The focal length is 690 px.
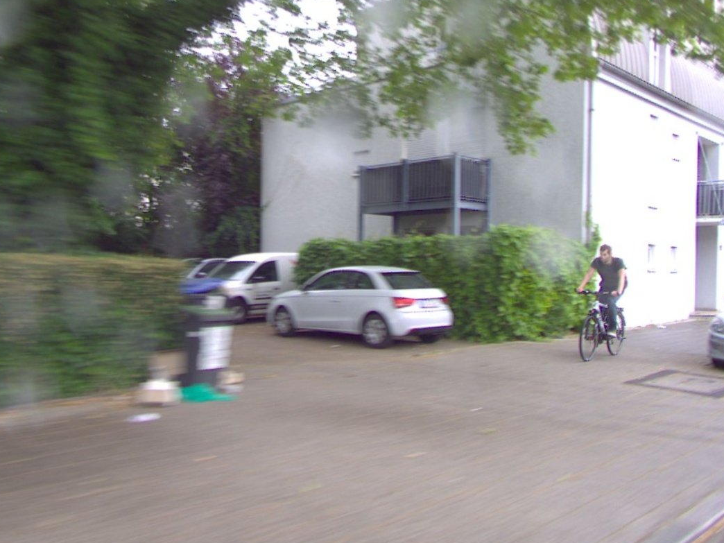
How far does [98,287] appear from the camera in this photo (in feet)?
21.9

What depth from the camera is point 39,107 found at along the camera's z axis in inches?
273

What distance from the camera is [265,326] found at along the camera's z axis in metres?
15.5

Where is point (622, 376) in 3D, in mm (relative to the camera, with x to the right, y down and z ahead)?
(3397, 1346, 9858)

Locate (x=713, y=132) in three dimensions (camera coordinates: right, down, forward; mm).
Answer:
(10196, -3933, 22322)

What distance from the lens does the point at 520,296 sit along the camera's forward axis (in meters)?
13.5

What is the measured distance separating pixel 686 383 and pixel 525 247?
15.3ft

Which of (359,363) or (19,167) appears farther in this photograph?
(359,363)

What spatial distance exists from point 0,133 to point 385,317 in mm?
7134

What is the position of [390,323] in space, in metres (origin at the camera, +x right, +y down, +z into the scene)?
(0.45, 0.86, 12.16)

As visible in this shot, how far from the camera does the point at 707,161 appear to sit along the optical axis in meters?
23.5

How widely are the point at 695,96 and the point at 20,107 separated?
61.3 ft

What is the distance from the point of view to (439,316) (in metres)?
12.6

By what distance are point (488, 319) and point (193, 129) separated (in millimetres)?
12856

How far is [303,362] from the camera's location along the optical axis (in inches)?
383

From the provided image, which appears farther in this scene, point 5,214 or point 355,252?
point 355,252

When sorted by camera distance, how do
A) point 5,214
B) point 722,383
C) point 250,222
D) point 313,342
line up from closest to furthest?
point 5,214, point 722,383, point 313,342, point 250,222

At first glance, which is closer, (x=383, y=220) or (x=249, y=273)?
(x=249, y=273)

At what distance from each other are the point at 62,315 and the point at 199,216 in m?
17.0

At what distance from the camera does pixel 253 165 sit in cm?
2301

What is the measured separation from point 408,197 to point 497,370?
7734 millimetres

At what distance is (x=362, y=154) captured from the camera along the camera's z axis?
19.8m

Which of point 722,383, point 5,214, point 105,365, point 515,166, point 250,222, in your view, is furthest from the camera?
point 250,222
